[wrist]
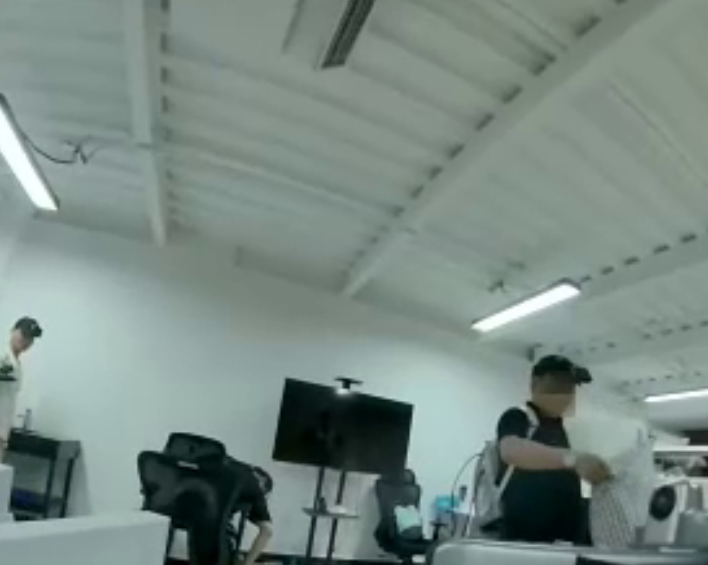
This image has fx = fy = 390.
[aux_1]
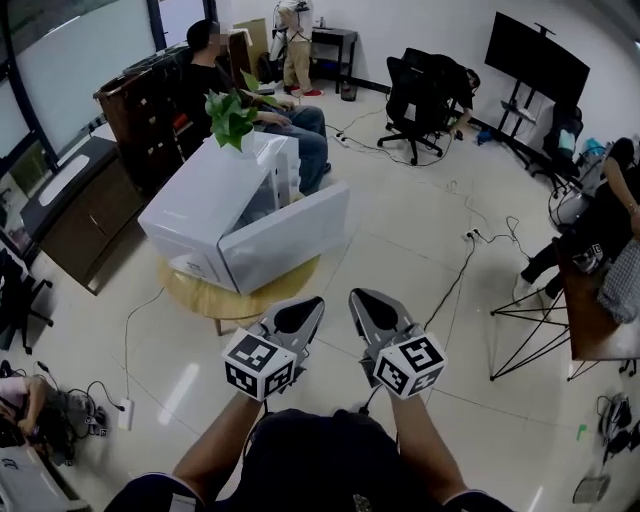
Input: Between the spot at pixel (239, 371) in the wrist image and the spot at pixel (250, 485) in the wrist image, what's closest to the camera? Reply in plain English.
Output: The spot at pixel (250, 485) in the wrist image sits closer.
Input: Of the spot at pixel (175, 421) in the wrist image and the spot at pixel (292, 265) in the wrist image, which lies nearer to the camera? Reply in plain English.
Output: Going with the spot at pixel (175, 421) in the wrist image.
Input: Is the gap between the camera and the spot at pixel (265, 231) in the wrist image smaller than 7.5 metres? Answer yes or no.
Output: yes
